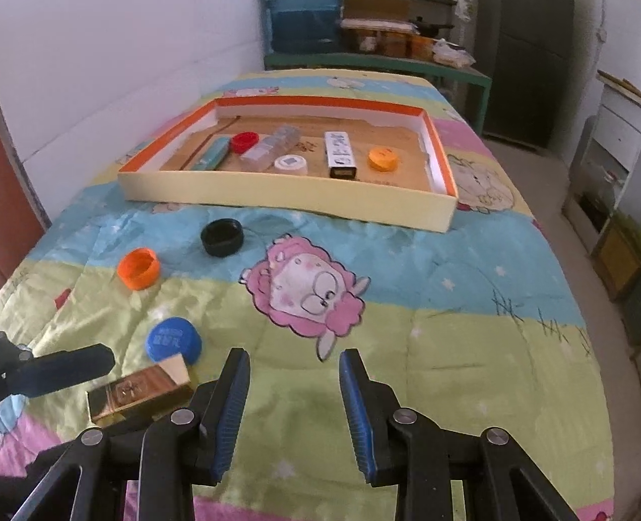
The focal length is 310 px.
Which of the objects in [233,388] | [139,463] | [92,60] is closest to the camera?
[139,463]

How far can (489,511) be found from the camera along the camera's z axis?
1.73 inches

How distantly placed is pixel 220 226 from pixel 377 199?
0.376ft

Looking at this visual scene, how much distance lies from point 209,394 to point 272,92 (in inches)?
22.77

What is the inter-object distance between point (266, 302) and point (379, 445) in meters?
0.123

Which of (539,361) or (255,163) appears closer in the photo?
(539,361)

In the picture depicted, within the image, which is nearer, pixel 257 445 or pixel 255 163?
pixel 257 445

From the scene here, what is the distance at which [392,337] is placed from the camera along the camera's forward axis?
0.165m

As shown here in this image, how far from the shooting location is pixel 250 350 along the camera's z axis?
0.516ft

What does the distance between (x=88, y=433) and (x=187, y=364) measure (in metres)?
0.091

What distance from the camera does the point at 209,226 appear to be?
0.213 metres

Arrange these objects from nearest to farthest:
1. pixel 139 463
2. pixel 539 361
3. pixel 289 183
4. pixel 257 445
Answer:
pixel 139 463
pixel 257 445
pixel 539 361
pixel 289 183

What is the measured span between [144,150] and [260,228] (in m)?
0.176

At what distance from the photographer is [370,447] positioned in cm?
6.8

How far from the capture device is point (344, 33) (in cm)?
90.7

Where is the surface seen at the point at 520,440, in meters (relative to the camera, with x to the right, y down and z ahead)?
(0.107, 0.091, 0.117)

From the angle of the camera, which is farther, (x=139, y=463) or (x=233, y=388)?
(x=233, y=388)

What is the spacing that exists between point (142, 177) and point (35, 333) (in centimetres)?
16.2

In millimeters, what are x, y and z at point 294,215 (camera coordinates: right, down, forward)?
(-20, -34, 232)

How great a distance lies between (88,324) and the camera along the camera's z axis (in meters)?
0.161

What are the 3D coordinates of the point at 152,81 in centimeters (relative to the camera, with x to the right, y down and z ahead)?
(-26.8, -30.1, 39.6)

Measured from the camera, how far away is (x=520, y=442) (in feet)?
0.381

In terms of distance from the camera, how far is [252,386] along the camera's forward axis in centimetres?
14.3
